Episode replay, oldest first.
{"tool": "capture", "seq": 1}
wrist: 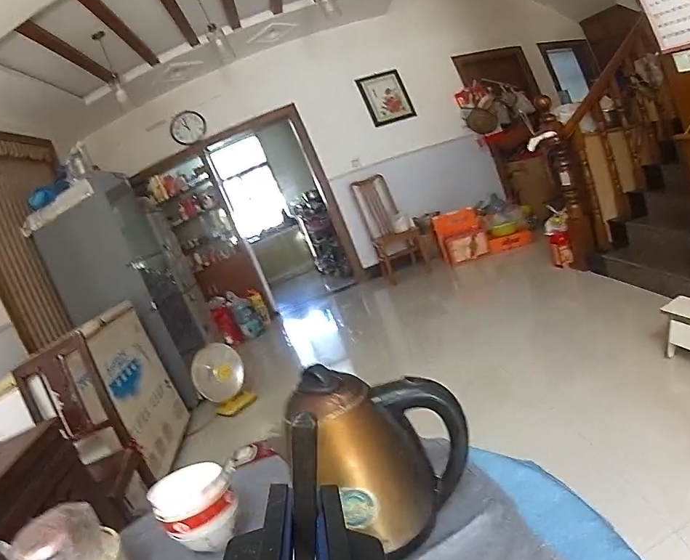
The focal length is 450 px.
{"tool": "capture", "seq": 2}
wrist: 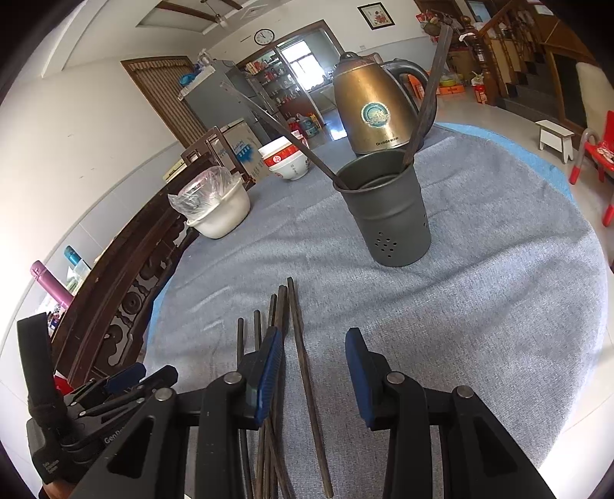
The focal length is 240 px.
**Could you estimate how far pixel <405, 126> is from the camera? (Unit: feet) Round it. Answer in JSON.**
{"answer_ft": 1}

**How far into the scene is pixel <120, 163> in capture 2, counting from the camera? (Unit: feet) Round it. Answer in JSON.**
{"answer_ft": 4}

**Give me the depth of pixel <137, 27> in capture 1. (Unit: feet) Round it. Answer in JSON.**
{"answer_ft": 9}

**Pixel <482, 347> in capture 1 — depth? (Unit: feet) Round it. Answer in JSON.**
{"answer_ft": 8}

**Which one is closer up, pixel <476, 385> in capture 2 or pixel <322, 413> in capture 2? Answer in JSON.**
{"answer": "pixel <476, 385> in capture 2"}

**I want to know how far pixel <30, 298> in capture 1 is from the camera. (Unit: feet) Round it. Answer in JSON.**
{"answer_ft": 8}

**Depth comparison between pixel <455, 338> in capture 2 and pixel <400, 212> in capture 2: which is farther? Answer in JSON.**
{"answer": "pixel <400, 212> in capture 2"}

